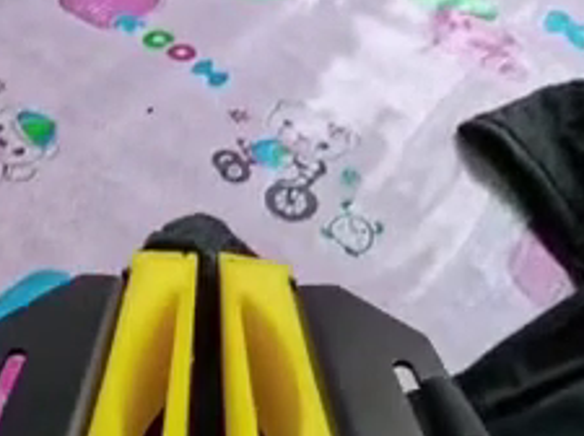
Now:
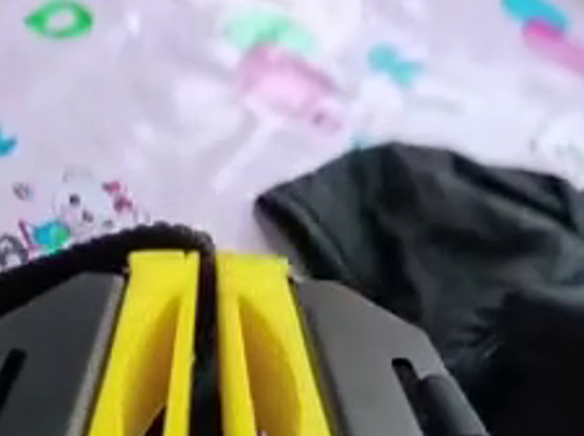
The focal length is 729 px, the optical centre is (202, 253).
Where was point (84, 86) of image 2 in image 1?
[286, 34]
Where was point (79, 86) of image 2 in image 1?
[281, 34]
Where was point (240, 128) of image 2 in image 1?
[434, 72]
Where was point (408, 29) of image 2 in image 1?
[576, 1]
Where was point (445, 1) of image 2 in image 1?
out of view
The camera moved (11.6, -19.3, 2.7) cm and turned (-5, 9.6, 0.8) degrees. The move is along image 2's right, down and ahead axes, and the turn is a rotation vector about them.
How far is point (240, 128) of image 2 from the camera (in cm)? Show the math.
In image 1: (434, 72)
Lens distortion: too large to triangulate
Estimated depth ≈ 105.3 cm
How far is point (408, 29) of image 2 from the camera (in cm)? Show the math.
In image 1: (576, 1)
Lens distortion: too large to triangulate
Estimated depth ≈ 126.7 cm
